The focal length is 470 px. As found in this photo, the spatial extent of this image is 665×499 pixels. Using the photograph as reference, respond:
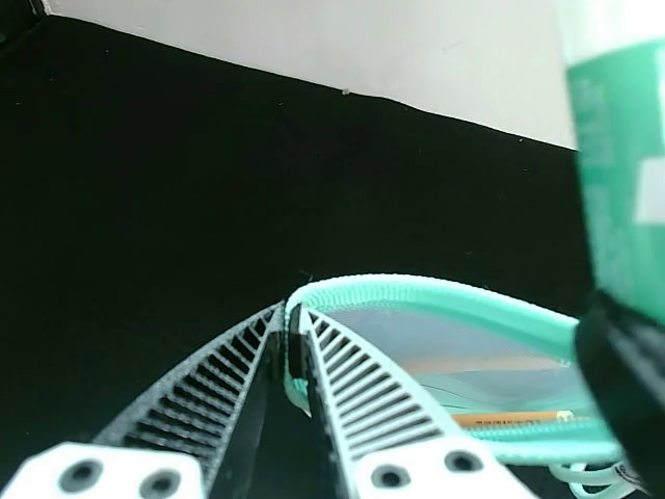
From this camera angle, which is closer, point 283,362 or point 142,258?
point 283,362

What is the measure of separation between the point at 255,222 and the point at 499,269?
23.4 cm

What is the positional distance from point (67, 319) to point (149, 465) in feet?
1.131

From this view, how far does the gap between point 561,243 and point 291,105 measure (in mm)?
307

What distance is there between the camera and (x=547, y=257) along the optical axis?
1.488 feet

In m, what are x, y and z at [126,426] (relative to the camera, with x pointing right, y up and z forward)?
(-0.039, -0.033, 0.088)

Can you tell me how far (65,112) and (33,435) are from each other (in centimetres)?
30.2

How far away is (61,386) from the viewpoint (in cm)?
34.5

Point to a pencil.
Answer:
(509, 419)

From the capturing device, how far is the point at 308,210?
0.443m

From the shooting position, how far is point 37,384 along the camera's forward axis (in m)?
0.341

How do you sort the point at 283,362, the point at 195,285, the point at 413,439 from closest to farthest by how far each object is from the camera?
the point at 413,439
the point at 283,362
the point at 195,285

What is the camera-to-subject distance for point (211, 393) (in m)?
0.102

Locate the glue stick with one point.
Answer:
[623, 156]

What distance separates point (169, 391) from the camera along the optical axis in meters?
0.098

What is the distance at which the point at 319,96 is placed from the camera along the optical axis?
511mm

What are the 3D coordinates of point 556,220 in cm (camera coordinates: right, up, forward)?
(22.2, 3.1, 46.6)

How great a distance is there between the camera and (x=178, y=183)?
434mm

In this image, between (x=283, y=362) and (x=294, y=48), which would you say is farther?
(x=294, y=48)
